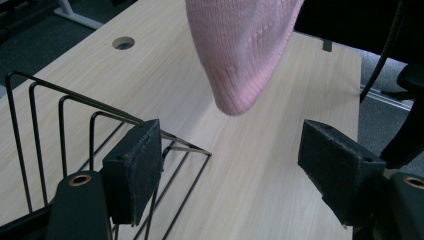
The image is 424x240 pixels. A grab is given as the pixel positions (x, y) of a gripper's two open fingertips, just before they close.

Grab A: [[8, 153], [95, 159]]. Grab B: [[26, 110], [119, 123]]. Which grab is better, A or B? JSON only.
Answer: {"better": "B", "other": "misses"}

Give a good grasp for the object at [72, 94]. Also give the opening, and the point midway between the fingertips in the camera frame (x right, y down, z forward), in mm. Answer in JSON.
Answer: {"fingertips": [[55, 155], [96, 89]], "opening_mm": 76, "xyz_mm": [-124, -1, 200]}

